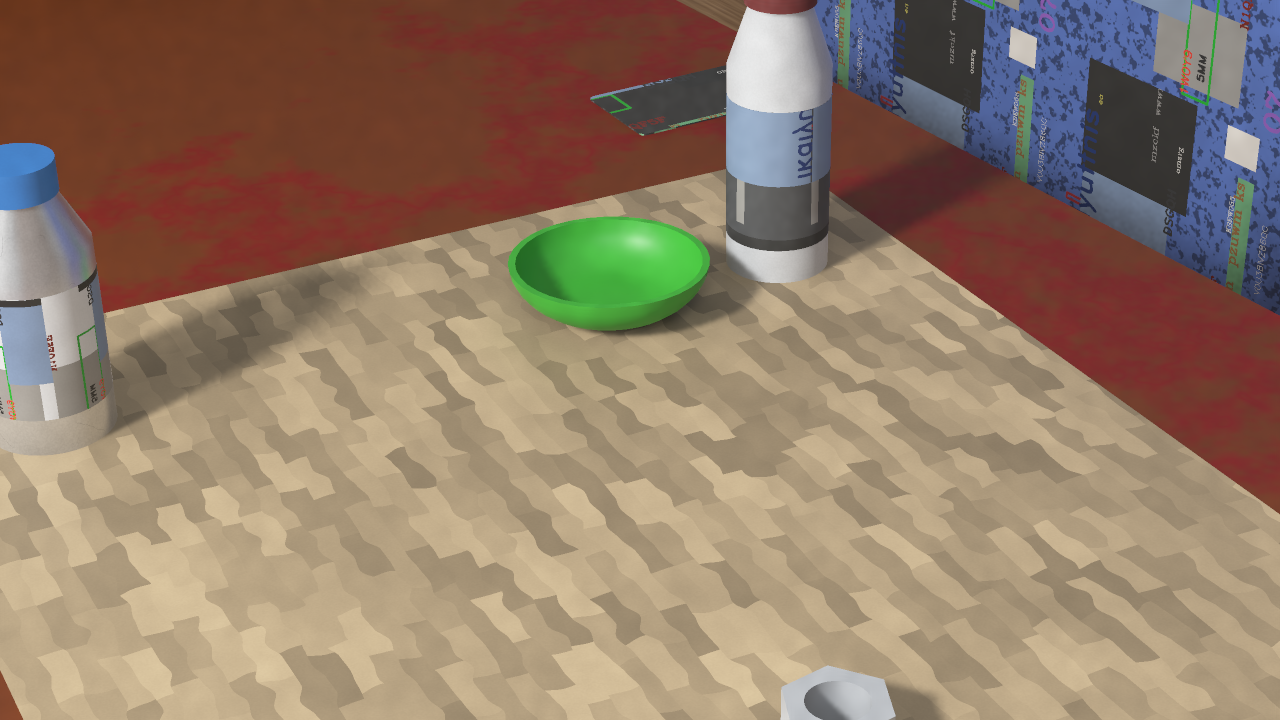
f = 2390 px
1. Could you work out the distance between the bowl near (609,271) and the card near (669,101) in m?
Roughly 0.193 m.
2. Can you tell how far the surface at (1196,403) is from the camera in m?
About 0.915 m from the camera.
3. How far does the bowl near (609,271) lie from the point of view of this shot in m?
1.008 m or so.
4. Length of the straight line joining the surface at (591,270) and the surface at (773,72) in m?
Around 0.117 m, point to point.
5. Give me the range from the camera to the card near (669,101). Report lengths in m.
1.177 m or so.
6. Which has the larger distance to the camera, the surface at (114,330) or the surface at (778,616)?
The surface at (114,330) is further.
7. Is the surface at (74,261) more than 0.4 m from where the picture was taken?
Yes
